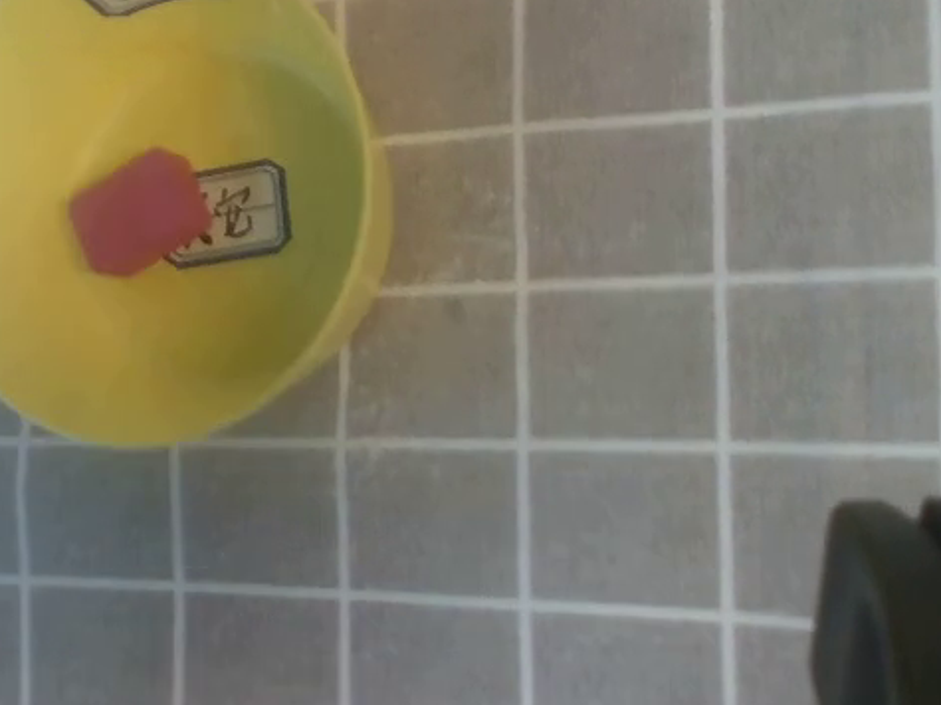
<question>Is the pink block at <147, 208> small enough across to fit between gripper fingers set to 0.068 m?</question>
<answer>yep</answer>
<question>camera fixed. does the pink block at <147, 208> move left or right to get centred horizontally?</question>
<answer>right</answer>
<question>Which way must the yellow bowl at <147, 40> move to be centred horizontally in the photo, right or left?</question>
<answer>right</answer>
<question>Toward the pink block at <147, 208>, does the yellow bowl at <147, 40> need to move up or down in the image?</question>
<answer>down</answer>
